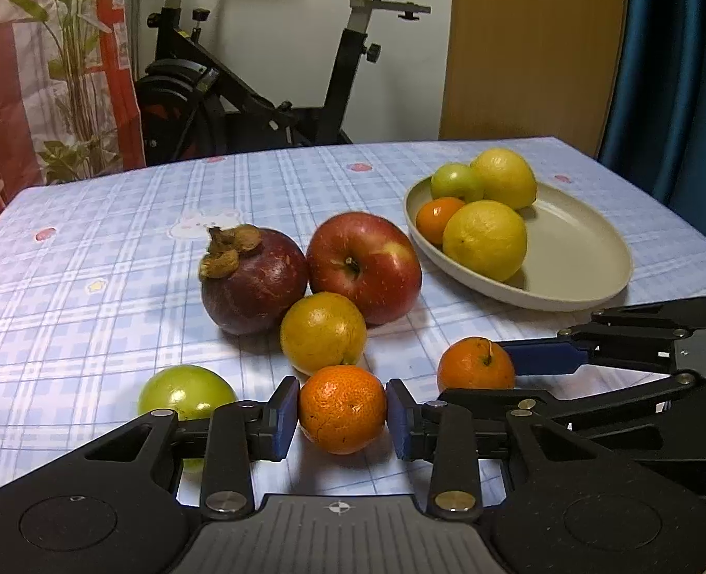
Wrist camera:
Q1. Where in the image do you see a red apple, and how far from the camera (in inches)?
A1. (365, 266), 8 in

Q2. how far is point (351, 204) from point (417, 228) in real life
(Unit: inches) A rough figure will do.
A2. ~4 in

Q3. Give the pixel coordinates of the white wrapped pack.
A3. I don't see a white wrapped pack.

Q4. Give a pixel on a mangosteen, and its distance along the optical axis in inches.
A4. (254, 280), 8 in

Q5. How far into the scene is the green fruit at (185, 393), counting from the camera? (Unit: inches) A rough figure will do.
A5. Roughly 6 in from the viewpoint.

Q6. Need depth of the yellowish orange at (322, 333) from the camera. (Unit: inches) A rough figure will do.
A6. 7 in or so.

